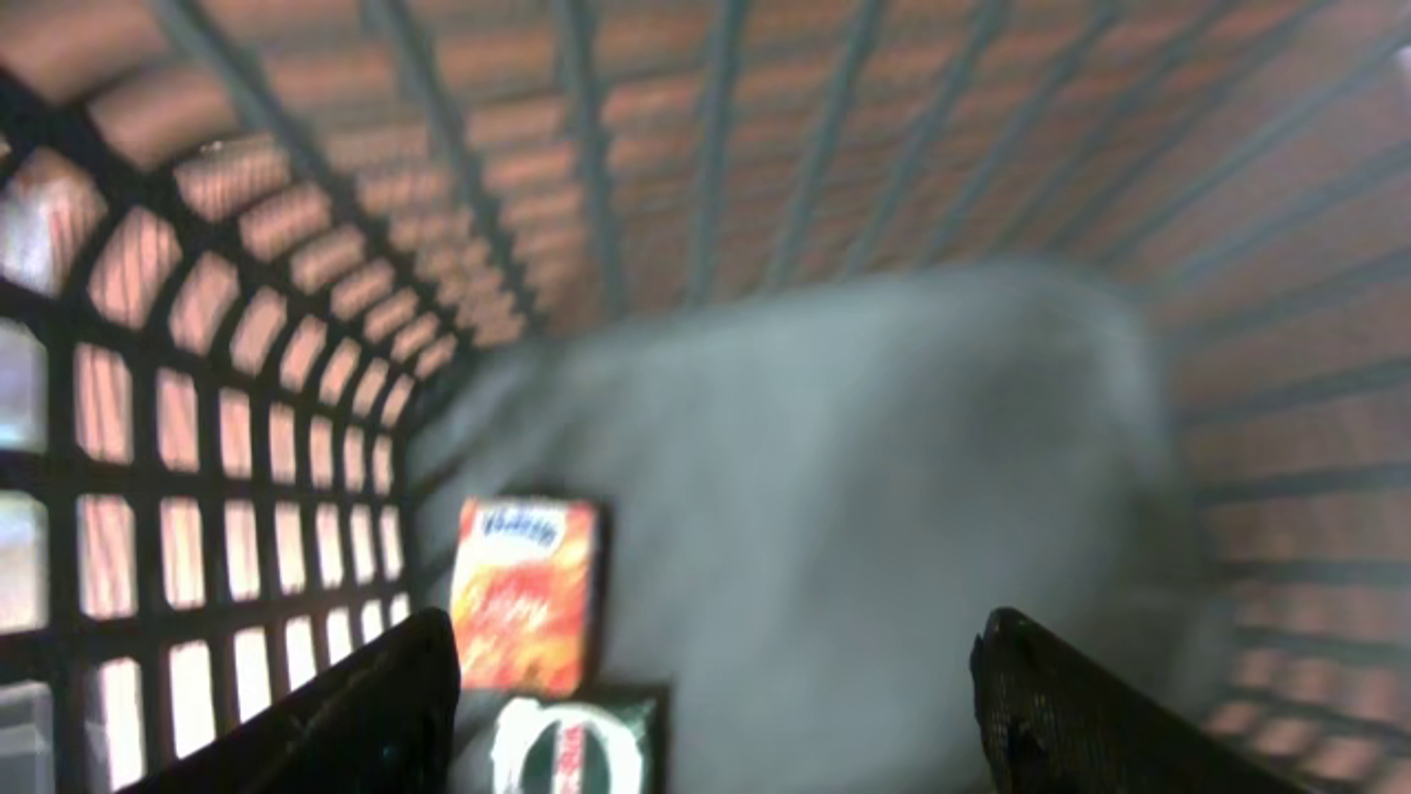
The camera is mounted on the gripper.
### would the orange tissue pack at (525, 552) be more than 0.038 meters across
Yes.

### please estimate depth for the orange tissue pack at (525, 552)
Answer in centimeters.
29

